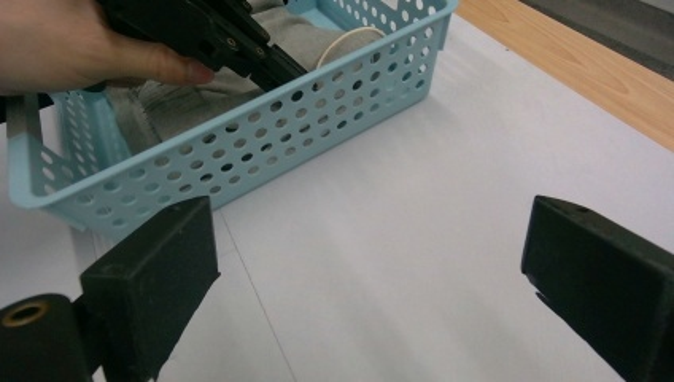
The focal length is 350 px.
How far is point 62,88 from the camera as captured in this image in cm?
18.9

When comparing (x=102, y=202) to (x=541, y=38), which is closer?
(x=102, y=202)

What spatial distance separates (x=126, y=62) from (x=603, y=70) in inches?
15.65

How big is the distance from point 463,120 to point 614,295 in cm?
23.2

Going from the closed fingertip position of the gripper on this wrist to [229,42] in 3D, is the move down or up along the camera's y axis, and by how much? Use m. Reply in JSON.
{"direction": "up", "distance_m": 0.091}

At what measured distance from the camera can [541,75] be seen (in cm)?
30.2

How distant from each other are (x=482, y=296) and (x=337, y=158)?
0.463 feet

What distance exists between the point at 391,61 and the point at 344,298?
0.160 meters

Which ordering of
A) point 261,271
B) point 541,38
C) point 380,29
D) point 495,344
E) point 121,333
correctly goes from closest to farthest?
point 121,333 → point 495,344 → point 261,271 → point 380,29 → point 541,38

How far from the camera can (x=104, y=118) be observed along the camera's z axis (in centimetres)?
32.6

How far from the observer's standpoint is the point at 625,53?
1.249 metres

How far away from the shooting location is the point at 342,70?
0.220 meters

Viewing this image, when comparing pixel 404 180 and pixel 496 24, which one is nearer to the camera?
pixel 404 180

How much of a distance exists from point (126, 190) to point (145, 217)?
0.103ft

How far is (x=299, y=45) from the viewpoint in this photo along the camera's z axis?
0.303m

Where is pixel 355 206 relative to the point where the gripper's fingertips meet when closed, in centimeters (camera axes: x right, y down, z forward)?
(0.5, 0.5, 13.7)

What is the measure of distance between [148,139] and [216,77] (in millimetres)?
77

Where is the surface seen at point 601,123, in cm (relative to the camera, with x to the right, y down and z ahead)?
(20.6, -5.2, 26.7)

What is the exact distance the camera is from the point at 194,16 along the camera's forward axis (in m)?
0.173

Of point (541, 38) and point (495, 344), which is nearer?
point (495, 344)

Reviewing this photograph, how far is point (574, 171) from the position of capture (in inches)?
9.73

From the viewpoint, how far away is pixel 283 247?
237 millimetres

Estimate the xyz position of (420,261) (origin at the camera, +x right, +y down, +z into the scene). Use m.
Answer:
(0.054, 0.046, 0.223)

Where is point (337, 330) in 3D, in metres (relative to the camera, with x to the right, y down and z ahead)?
(0.001, 0.083, 0.205)

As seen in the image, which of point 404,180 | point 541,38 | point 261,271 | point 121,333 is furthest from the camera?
point 541,38

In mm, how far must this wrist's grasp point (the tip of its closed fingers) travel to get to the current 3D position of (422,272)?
124

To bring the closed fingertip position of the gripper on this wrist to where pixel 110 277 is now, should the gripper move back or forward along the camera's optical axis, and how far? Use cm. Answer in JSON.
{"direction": "back", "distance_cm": 5.4}
